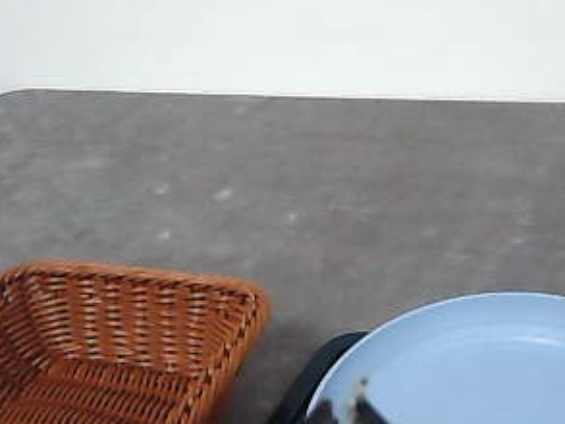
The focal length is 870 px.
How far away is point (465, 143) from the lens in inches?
28.36

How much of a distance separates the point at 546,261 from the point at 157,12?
0.506 m

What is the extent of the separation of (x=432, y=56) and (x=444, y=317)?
0.372 m

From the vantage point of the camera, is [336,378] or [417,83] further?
[417,83]

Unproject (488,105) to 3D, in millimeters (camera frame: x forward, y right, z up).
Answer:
(780, 186, 97)

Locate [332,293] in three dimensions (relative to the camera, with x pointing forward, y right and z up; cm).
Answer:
(57.2, 3.3, -5.4)

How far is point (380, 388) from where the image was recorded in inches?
18.03

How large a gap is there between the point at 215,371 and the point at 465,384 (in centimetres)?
13.4

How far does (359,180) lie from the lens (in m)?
0.701

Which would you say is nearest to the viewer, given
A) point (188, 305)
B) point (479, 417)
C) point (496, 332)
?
point (479, 417)

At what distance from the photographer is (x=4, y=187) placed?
81.5cm

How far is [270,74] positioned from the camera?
2.875 ft

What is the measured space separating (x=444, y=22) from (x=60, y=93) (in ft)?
1.519

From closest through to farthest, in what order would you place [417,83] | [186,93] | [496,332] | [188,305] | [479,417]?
[479,417] < [496,332] < [188,305] < [417,83] < [186,93]

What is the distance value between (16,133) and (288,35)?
305 mm

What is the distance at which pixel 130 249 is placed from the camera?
67.3cm

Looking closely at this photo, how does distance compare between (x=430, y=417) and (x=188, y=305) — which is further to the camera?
(x=188, y=305)

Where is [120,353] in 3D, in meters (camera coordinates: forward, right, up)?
(0.535, -0.099, -0.087)

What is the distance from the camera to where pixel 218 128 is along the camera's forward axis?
0.842 metres

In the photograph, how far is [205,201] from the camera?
0.720 metres

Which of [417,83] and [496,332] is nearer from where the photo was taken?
[496,332]

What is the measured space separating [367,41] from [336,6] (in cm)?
4.2

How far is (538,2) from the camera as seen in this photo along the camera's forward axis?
72.1cm
